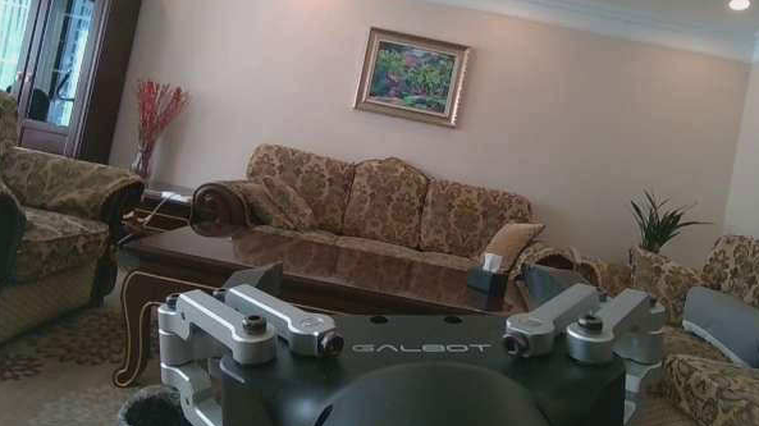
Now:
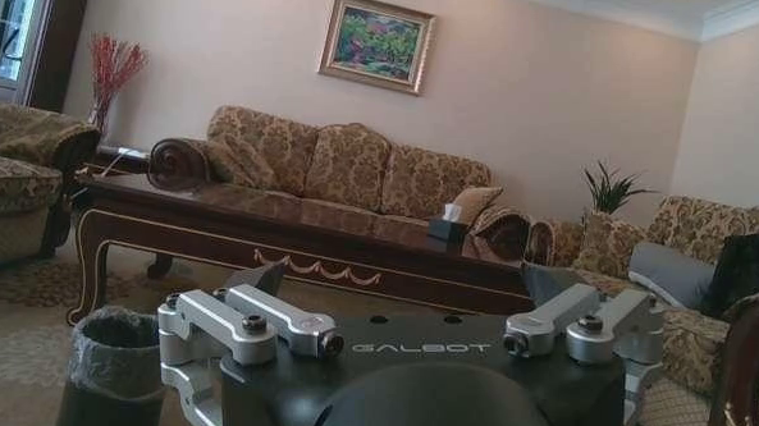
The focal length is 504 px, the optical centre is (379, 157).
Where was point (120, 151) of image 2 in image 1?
[164, 195]
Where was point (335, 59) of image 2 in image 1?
[371, 94]
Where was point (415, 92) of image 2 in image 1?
[451, 125]
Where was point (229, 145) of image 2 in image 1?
[268, 186]
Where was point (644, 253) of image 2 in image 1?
[699, 300]
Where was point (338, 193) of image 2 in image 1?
[376, 230]
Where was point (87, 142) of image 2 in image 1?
[132, 192]
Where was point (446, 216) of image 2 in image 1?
[486, 266]
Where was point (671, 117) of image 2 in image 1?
[722, 142]
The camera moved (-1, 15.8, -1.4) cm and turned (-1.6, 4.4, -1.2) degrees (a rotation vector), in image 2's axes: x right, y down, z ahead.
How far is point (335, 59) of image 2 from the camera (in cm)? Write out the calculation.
Match in image 1: (371, 94)
Lens distortion: small
Without the rotation = (371, 94) rotated by (1.6, -4.4, 1.2) degrees = (334, 79)
Shift in y = 79 - 59 = 20 px
Pixels from centre = 79 - 157 = -78 px
Depth = (focal length × move down - pixels from centre × move ahead) / shift = (504 × 15.8 - (-78) × (-1.4)) / 20 = (7963.2 - 109.2) / 20 = 7854 / 20 = 392.7 cm
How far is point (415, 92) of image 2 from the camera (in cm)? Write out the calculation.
Match in image 1: (451, 125)
Lens distortion: small
Without the rotation = (451, 125) rotated by (1.6, -4.4, 1.2) degrees = (413, 112)
Shift in y = 112 - 92 = 20 px
Pixels from centre = 112 - 157 = -45 px
Depth = (focal length × move down - pixels from centre × move ahead) / shift = (504 × 15.8 - (-45) × (-1.4)) / 20 = (7963.2 - 63) / 20 = 7900.2 / 20 = 395.0 cm
